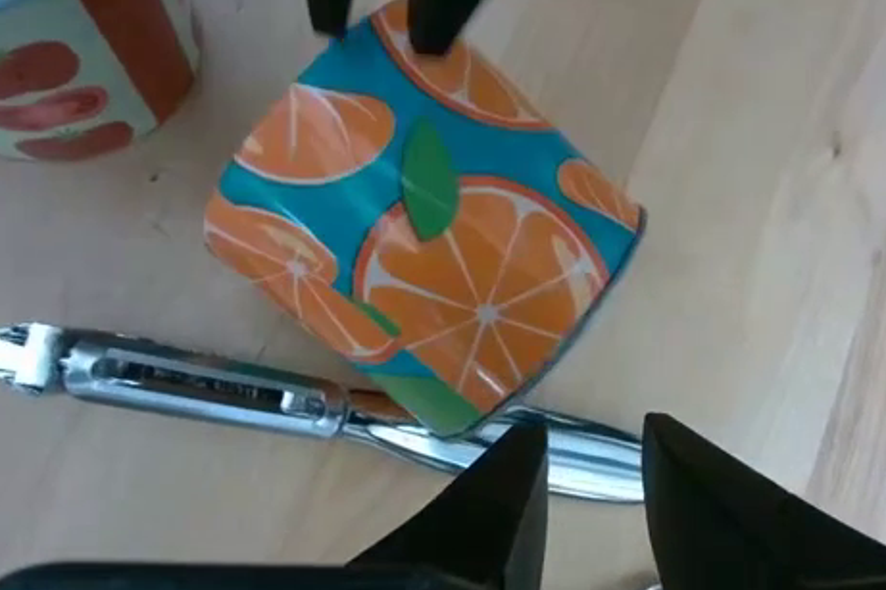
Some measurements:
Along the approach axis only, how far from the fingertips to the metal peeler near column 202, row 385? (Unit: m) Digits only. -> 0.022
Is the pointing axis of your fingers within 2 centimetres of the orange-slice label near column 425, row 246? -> nope
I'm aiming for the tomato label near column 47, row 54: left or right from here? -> left
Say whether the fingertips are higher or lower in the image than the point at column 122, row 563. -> higher
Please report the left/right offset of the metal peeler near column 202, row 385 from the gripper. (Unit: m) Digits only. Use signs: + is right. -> -0.080
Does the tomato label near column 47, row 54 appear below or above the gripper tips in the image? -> above
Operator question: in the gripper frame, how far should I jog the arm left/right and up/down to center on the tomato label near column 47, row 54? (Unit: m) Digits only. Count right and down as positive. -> -0.088, -0.063
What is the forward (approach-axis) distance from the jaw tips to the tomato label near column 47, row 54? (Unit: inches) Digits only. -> 0.4
